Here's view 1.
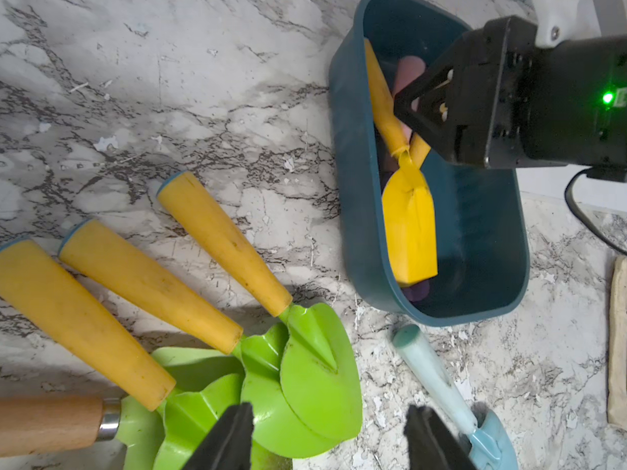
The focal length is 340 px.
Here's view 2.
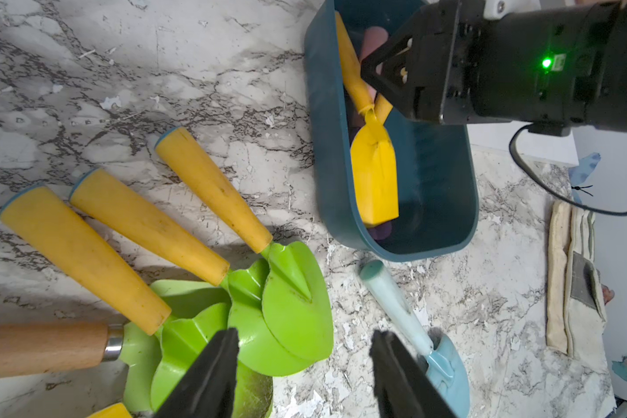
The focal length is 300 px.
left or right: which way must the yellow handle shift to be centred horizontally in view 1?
right
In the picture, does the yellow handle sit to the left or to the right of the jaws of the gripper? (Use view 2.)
left
